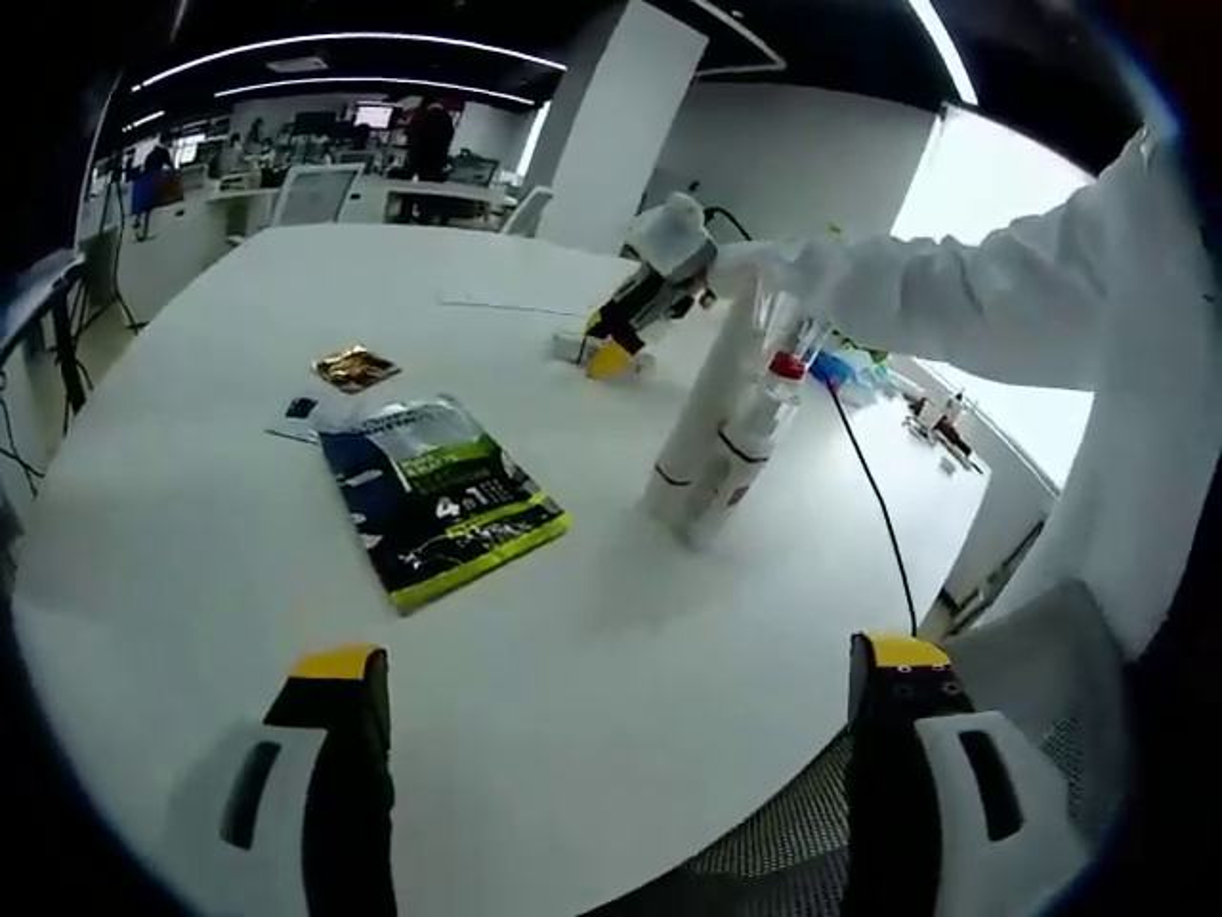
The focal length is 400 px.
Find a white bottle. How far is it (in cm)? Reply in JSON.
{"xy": [745, 444], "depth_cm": 21.9}
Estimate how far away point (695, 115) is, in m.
2.822
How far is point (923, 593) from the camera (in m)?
0.319
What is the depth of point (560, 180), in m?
2.345
